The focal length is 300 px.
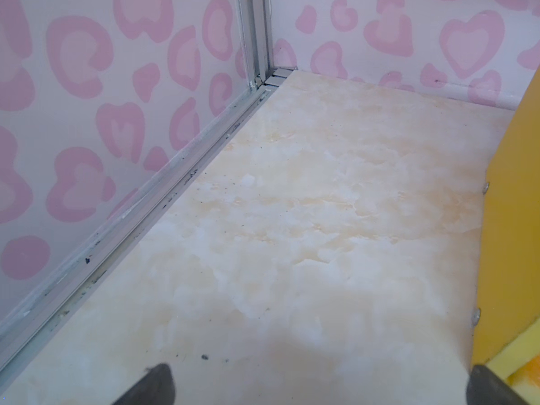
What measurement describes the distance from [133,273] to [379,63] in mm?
393

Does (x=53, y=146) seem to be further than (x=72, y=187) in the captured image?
No

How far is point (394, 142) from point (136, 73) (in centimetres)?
27.3

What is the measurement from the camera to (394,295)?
20.1cm

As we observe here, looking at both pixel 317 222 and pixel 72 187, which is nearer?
pixel 317 222

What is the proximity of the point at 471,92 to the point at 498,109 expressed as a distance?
0.154 ft

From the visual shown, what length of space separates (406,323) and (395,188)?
0.124m

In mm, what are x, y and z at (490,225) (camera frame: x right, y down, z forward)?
(169, 16, 209)

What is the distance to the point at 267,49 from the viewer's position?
476mm

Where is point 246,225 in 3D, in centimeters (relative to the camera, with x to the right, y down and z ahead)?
(-1.7, 1.8, 26.0)

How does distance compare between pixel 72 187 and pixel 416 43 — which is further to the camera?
pixel 416 43

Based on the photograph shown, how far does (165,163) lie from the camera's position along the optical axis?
0.391 m

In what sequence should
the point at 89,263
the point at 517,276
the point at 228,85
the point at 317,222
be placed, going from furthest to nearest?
1. the point at 228,85
2. the point at 89,263
3. the point at 317,222
4. the point at 517,276

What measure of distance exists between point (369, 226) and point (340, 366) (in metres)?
0.109

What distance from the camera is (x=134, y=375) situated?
190 millimetres

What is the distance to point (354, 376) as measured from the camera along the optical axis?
17.1 cm

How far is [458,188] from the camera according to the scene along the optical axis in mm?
262

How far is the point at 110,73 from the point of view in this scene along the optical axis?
1.007 feet

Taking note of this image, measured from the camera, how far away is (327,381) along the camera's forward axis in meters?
0.172

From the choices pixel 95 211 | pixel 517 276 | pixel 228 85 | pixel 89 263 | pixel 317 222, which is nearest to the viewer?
pixel 517 276

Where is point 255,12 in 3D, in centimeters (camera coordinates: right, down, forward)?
(-1.6, -24.8, 43.6)

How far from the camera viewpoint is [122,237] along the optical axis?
29.3cm

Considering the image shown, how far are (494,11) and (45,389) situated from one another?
1.693ft
